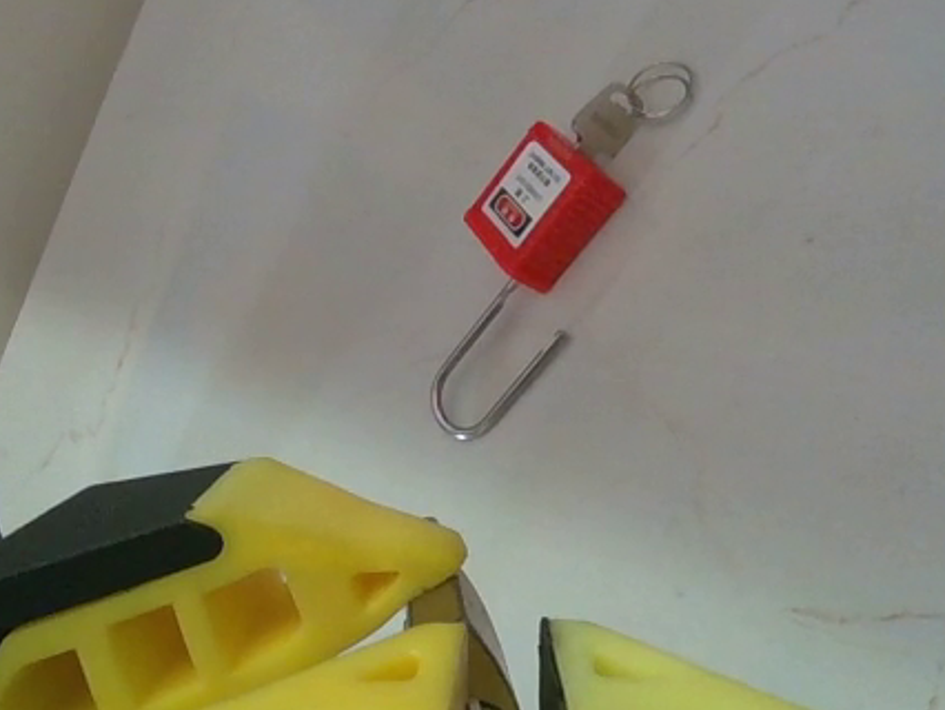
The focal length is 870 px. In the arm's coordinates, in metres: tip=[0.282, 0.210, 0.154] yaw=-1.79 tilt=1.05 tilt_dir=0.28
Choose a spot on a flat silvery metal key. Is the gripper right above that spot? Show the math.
Flat silvery metal key: at (606, 123)
Going straight down, the gripper lands at: (912, 696)
Error right in the picture ≈ -0.062 m
Error up in the picture ≈ 0.179 m
Picture right, in the arm's axes = (cos(yaw), sin(yaw)) = (cos(-1.79), sin(-1.79)) = (-0.217, -0.976)
Picture up, in the arm's axes = (-sin(yaw), cos(yaw)) = (0.976, -0.217)
Move = error right · picture right + error up · picture up = -0.062 · (-0.217, -0.976) + 0.179 · (0.976, -0.217) = (0.188, 0.022) m
Target = tip + move = (0.282, 0.210) + (0.188, 0.022) = (0.470, 0.232) m
Distance to move = √(0.188² + 0.022²) = 0.189 m
Lined up (within 0.02 m)? 0.189 ≥ 0.02, so no
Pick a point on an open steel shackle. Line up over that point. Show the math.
Open steel shackle: at (444, 387)
Going straight down, the gripper lands at: (912, 696)
Error right in the picture ≈ -0.147 m
Error up in the picture ≈ 0.110 m
Picture right, in the arm's axes = (cos(yaw), sin(yaw)) = (cos(-1.79), sin(-1.79)) = (-0.217, -0.976)
Picture up, in the arm's axes = (-sin(yaw), cos(yaw)) = (0.976, -0.217)
Move = error right · picture right + error up · picture up = -0.147 · (-0.217, -0.976) + 0.110 · (0.976, -0.217) = (0.139, 0.120) m
Target = tip + move = (0.282, 0.210) + (0.139, 0.120) = (0.421, 0.330) m
Distance to move = √(0.139² + 0.120²) = 0.184 m
Lined up to begin with (within 0.02 m)? 0.184 ≥ 0.02, so no
